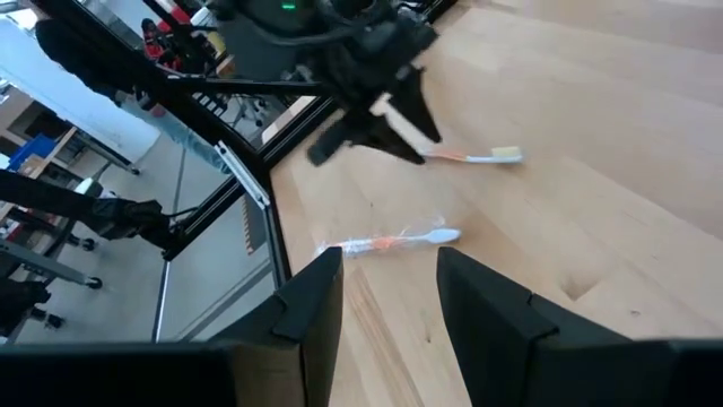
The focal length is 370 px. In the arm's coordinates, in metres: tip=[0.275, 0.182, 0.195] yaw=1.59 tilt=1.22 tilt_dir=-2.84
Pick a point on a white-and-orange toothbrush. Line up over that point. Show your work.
White-and-orange toothbrush: at (505, 154)
Spot straight below the gripper: below the image
Gap right in the image ≈ 0.020 m
Gap up in the image ≈ 0.244 m
Image right, in the arm's axes = (cos(yaw), sin(yaw)) = (cos(1.59), sin(1.59)) = (-0.019, 1.000)
Image up, in the arm's axes = (-sin(yaw), cos(yaw)) = (-1.000, -0.019)
Move = gap right × image right + gap up × image up = 0.020 × (-0.019, 1.000) + 0.244 × (-1.000, -0.019) = (-0.244, 0.015) m
Target = tip + move = (0.275, 0.182) + (-0.244, 0.015) = (0.031, 0.197) m
Distance to move = √((-0.244)² + 0.015²) = 0.244 m
Lined up before the move (within 0.02 m)? 0.244 ≥ 0.02, so no
